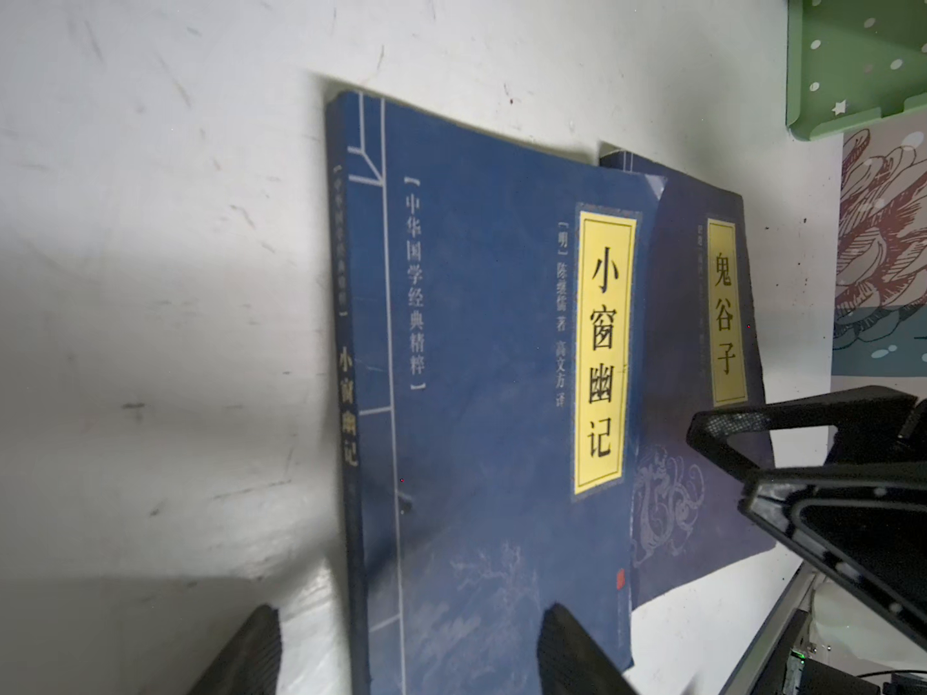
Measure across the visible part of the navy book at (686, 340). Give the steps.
Actual size ≈ 19.3 cm
Edge pixels: (674, 170), (704, 575)
Size in the image = √((704 − 674)² + (575 − 170)²) = 406 px
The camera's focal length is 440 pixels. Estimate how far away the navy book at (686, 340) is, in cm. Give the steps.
Depth = focal length × actual size / size in the image = 440 × 19.3 / 406 = 20.9 cm
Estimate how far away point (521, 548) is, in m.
0.14
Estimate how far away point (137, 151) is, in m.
0.08
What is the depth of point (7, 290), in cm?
6.6
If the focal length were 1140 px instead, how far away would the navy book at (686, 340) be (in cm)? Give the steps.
Depth = focal length × actual size / size in the image = 1140 × 19.3 / 406 = 54.2 cm
